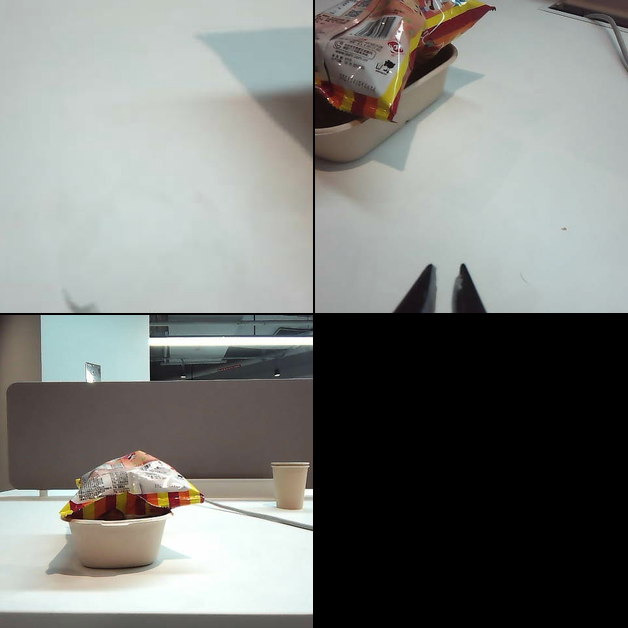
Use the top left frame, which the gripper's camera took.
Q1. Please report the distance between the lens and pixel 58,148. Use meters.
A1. Roughly 0.220 meters.

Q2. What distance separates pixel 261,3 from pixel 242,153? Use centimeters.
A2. Somewhere around 13.3 centimeters.

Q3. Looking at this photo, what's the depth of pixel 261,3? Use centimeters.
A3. Depth: 32.1 centimeters.

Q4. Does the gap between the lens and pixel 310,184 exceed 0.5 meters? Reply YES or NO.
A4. NO

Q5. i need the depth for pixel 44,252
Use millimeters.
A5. Close to 188 millimeters.

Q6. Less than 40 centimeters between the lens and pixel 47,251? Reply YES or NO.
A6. YES

